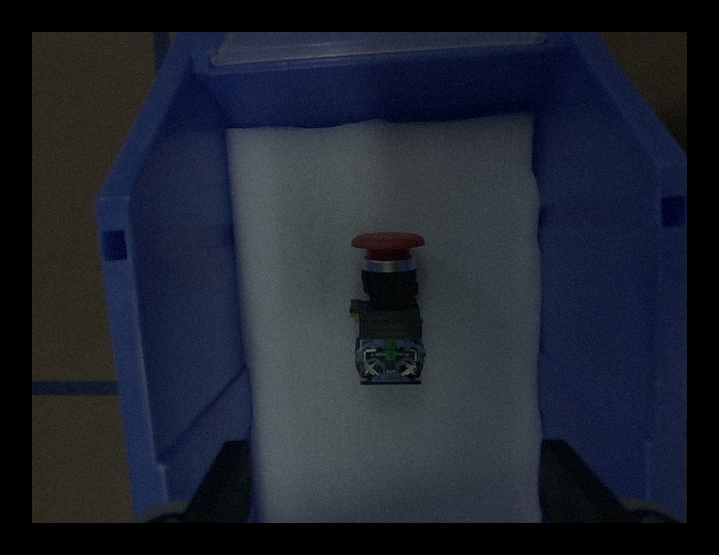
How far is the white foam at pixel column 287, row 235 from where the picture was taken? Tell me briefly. About 270 mm from the camera.
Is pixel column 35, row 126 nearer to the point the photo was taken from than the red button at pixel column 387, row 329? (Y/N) N
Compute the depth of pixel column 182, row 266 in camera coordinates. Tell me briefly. 205 mm from the camera.
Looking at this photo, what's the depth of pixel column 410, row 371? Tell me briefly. Estimated at 249 mm.
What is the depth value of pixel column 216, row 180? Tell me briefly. Around 249 mm.
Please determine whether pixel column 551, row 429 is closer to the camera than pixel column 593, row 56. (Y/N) N
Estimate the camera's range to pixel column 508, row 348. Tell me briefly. About 274 mm from the camera.
